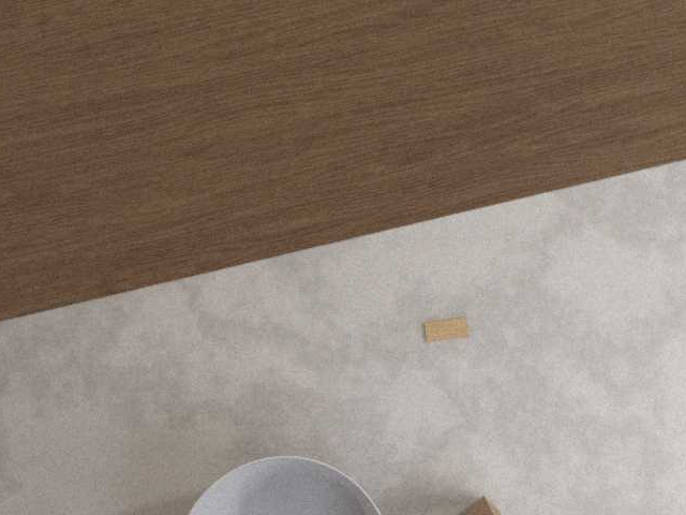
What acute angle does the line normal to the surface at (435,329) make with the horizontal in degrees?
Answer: 90
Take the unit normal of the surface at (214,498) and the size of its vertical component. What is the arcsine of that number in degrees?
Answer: 11
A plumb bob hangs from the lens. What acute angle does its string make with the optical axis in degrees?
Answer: 10
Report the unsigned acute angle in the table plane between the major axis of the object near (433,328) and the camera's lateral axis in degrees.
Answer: 7
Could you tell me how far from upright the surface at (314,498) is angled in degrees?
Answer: 90
